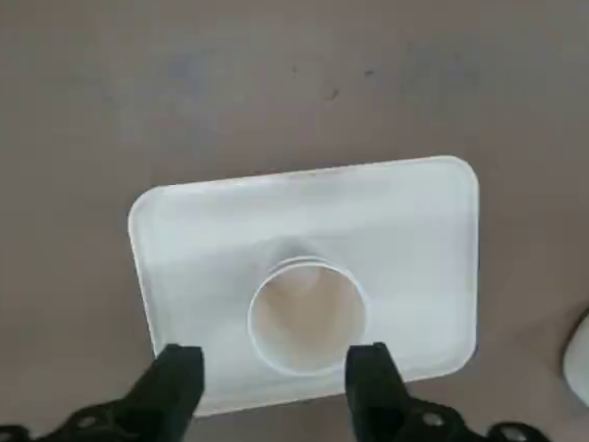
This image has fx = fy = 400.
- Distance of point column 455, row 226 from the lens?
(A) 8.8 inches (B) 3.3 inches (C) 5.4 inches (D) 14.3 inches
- (D) 14.3 inches
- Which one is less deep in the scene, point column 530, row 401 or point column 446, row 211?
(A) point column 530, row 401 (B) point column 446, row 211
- (B) point column 446, row 211
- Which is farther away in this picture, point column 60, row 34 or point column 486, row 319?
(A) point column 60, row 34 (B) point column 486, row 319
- (B) point column 486, row 319
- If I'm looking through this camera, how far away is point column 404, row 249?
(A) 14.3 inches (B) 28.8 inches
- (A) 14.3 inches
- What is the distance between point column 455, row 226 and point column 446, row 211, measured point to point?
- 0.7 inches
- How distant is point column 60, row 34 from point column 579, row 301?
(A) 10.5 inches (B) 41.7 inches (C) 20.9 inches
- (C) 20.9 inches
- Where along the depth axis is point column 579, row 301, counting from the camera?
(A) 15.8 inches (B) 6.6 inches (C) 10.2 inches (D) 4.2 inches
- (A) 15.8 inches
